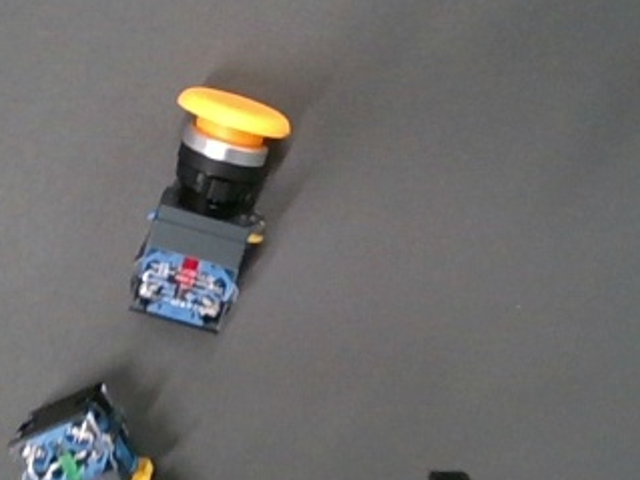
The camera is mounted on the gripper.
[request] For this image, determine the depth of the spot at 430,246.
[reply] 30.1 cm
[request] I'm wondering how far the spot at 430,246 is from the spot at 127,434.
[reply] 13.9 cm
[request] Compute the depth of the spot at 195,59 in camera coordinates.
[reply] 27.3 cm
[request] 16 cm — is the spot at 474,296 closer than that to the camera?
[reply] no
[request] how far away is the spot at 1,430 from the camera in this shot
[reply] 29.7 cm
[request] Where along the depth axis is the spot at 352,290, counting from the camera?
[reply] 30.2 cm
